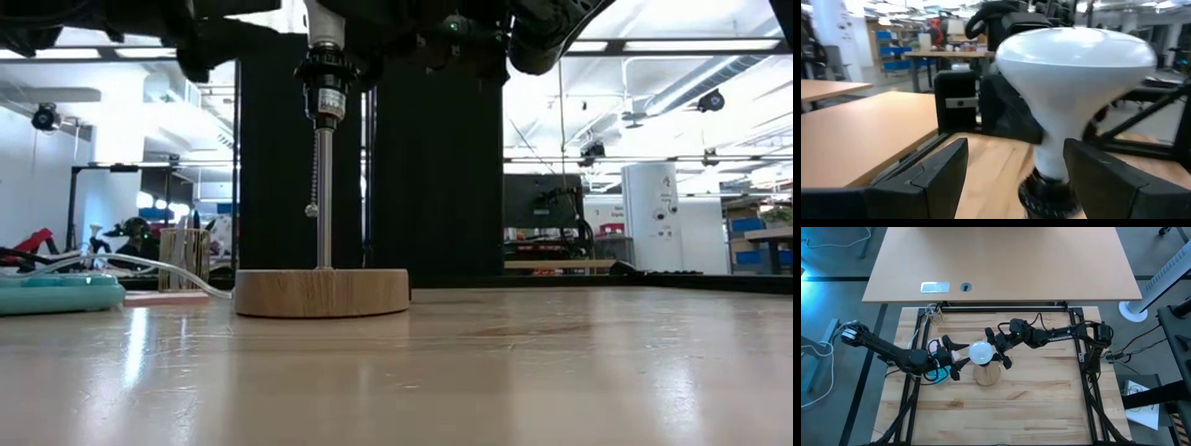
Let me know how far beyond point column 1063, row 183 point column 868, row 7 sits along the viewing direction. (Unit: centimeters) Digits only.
449.2
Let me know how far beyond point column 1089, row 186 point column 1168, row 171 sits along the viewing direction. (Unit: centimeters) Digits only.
45.3
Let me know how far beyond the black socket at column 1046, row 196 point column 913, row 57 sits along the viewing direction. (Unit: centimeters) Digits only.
279.8
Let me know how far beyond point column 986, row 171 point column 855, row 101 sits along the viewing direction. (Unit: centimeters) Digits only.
66.6
